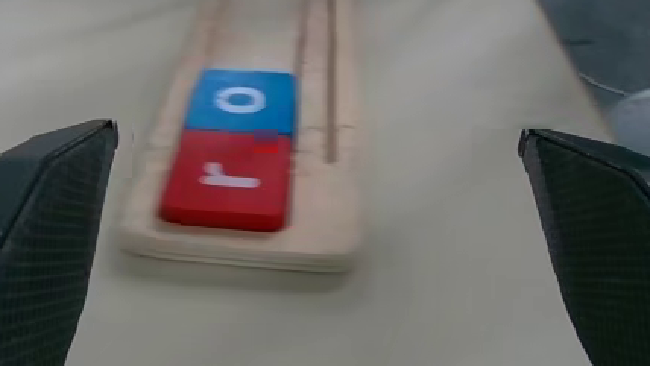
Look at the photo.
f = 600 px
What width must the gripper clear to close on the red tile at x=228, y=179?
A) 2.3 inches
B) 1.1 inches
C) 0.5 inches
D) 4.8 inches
B
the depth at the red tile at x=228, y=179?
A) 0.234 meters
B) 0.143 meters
B
